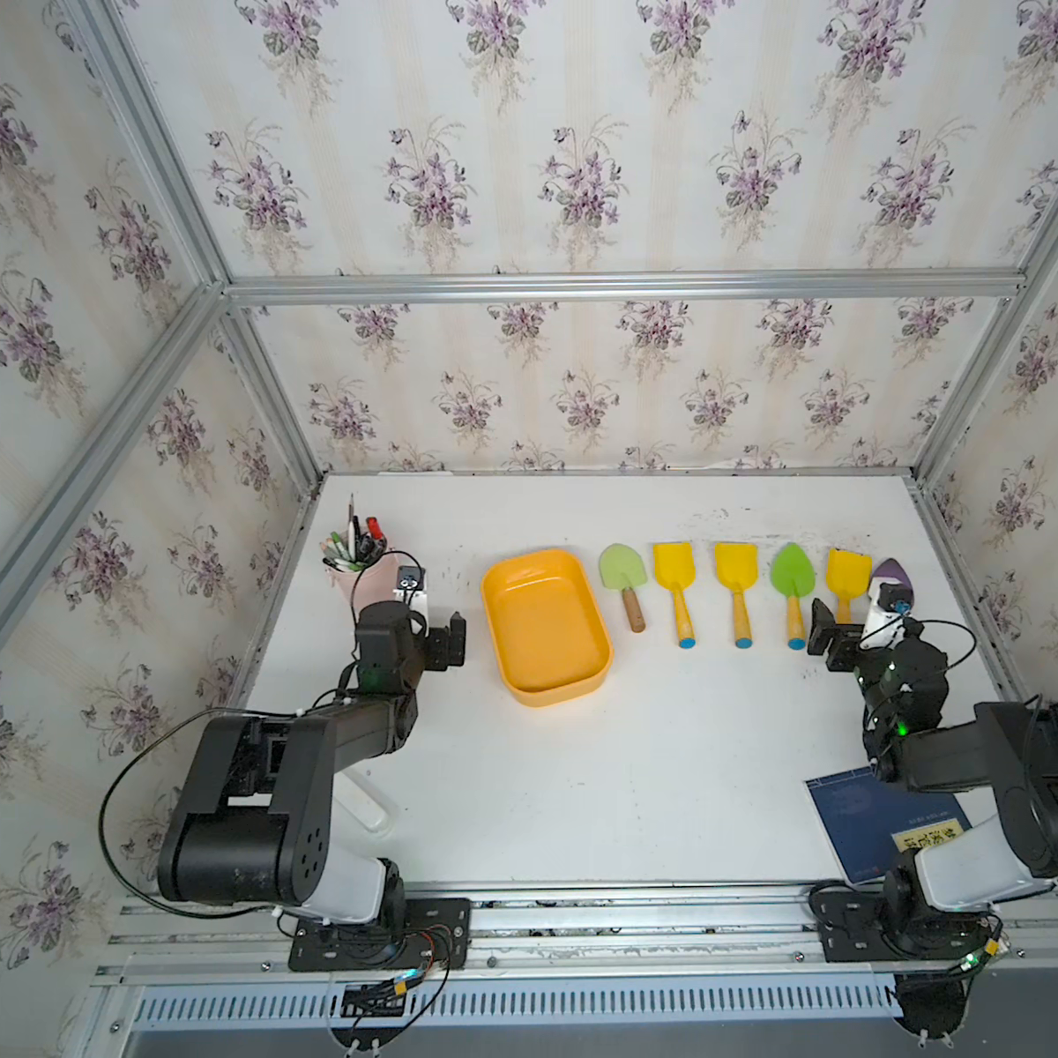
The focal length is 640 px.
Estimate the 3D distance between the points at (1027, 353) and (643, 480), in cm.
65.9
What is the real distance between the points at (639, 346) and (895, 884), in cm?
82.7
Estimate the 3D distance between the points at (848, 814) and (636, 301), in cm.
80.3
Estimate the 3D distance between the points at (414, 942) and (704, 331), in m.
0.952
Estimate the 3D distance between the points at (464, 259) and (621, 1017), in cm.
99.7
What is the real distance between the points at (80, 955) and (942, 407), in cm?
145.6
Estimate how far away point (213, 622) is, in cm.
97.1
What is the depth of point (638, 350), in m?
1.089
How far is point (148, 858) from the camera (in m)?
0.821
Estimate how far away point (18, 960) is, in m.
0.637
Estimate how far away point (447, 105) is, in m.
0.813
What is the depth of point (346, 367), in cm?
108.3
